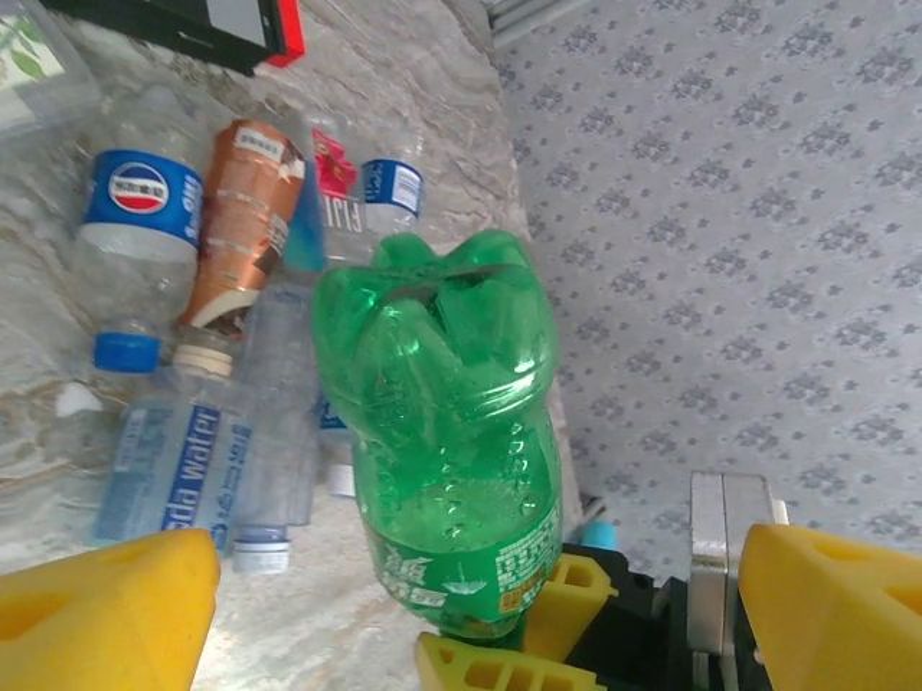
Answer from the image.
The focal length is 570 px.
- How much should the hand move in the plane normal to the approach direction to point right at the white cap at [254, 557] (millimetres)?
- left 130 millimetres, then down 186 millimetres
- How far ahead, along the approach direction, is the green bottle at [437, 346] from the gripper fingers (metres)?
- approx. 0.040 metres
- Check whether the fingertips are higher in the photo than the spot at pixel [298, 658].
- yep
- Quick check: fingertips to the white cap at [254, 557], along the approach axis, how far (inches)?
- approx. 7.0 inches
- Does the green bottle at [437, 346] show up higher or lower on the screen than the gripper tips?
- higher
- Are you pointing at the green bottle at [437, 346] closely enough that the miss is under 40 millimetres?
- yep
